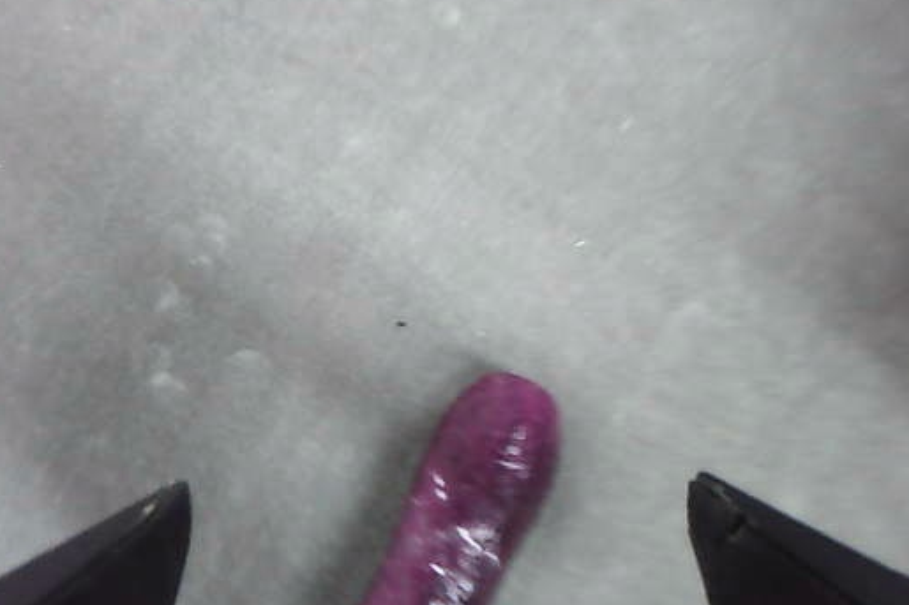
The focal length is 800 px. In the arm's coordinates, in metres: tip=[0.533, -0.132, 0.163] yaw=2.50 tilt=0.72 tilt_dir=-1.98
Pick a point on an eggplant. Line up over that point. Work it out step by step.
Eggplant: pixel (447, 588)
Going straight down, the gripper lands at: (532, 561)
Offset right in the picture ~ -0.022 m
Offset up in the picture ~ -0.009 m
Picture right, in the arm's axes = (cos(yaw), sin(yaw)) = (cos(2.50), sin(2.50)) = (-0.801, 0.598)
Picture up, in the arm's axes = (-sin(yaw), cos(yaw)) = (-0.598, -0.801)
Move = offset right * picture right + offset up * picture up = -0.022 * (-0.801, 0.598) + (-0.009) * (-0.598, -0.801) = (0.023, -0.006) m
New position = tip + move = (0.533, -0.132) + (0.023, -0.006) = (0.556, -0.138) m
Length of the move = sqrt(0.023**2 + (-0.006)**2) = 0.024 m
Already lined up (within 0.02 m)? 0.024 >= 0.02, so no
